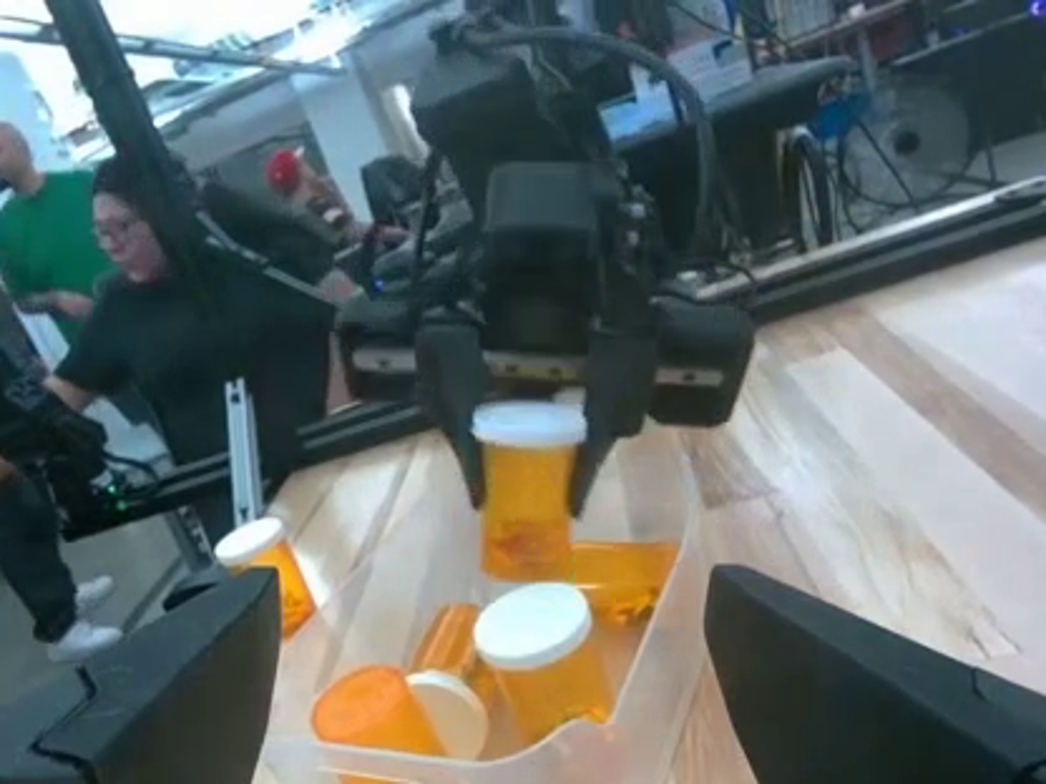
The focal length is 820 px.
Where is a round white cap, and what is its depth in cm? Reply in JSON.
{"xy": [260, 536], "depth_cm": 50.8}
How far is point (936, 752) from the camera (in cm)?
6.5
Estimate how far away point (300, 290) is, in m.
0.77
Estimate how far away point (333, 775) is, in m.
0.28
